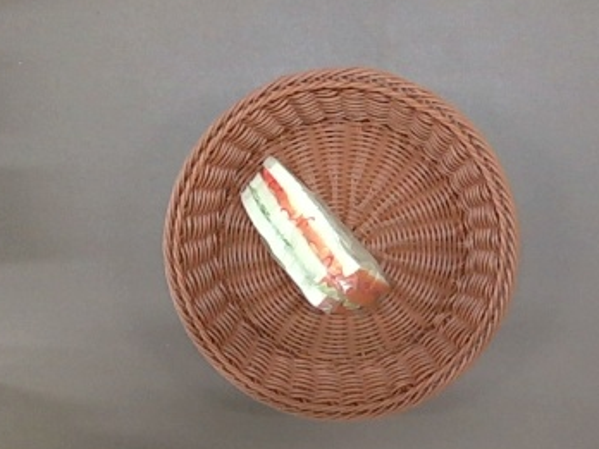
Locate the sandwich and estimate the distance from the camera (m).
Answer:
(310, 236), 0.506 metres
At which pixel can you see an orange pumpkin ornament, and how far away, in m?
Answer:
no orange pumpkin ornament visible
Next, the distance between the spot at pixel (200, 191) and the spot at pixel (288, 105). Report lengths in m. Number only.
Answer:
0.102
